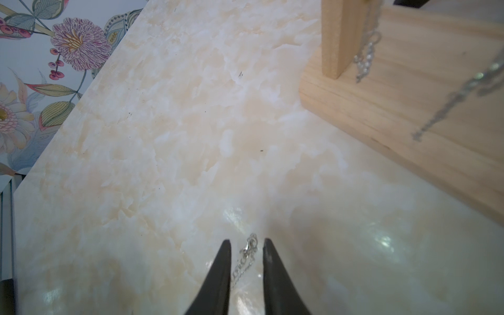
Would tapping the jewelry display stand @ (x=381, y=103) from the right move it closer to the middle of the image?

yes

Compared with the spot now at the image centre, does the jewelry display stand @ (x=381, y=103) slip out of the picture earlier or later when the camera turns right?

later

